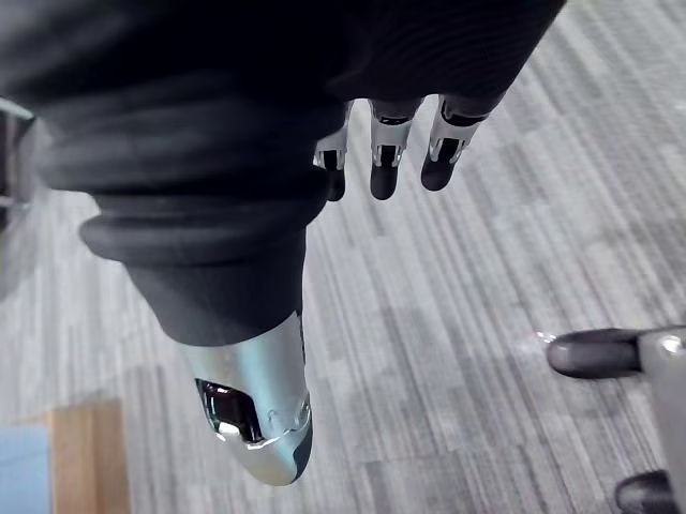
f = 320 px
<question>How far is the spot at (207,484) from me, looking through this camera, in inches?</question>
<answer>33 inches.</answer>
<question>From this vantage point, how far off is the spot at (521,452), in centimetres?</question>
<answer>52 centimetres.</answer>
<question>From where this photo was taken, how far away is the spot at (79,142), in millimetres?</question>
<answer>41 millimetres.</answer>
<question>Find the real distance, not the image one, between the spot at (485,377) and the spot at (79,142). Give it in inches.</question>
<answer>25 inches.</answer>
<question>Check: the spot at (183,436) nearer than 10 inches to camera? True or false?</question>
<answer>False.</answer>
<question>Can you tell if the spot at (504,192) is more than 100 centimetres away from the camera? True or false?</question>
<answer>False.</answer>
